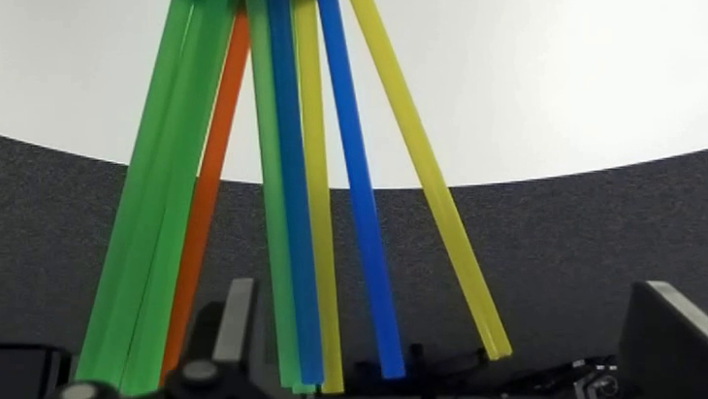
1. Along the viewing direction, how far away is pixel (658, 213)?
That's 85.6 in.
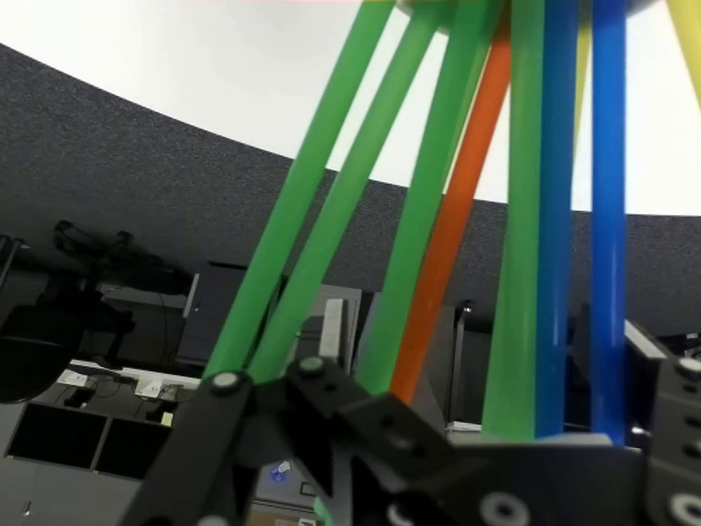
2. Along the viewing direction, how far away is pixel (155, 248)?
That's 120.1 in.
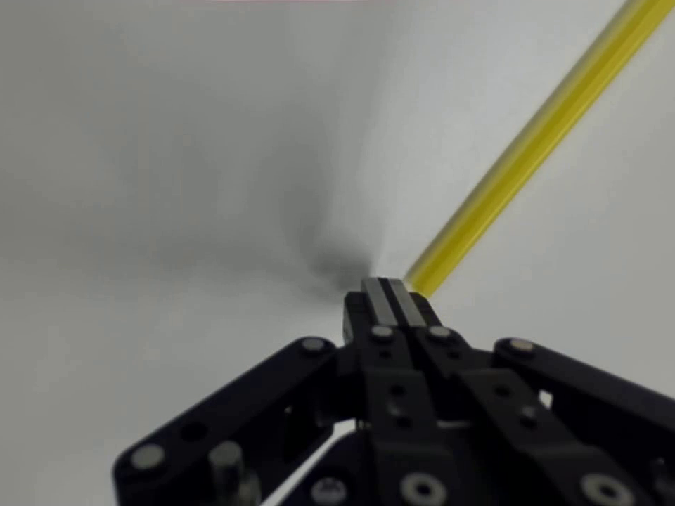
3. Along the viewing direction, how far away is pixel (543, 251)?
That's 7.7 in.
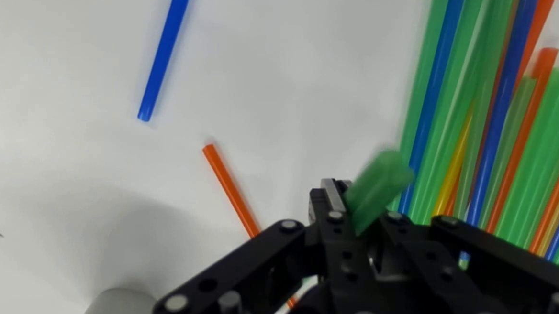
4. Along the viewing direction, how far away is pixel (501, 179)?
That's 9.2 in.
